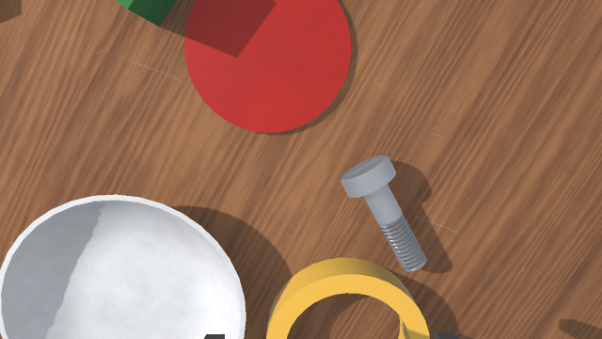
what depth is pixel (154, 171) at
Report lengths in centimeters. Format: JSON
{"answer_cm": 23.5}

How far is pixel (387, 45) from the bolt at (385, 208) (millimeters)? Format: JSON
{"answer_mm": 94}

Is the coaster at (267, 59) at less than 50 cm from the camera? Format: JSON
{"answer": true}

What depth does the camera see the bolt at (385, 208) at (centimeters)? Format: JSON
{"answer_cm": 21.9}

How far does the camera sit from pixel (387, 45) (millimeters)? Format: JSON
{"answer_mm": 225}

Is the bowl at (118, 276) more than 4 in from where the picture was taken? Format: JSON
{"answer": true}

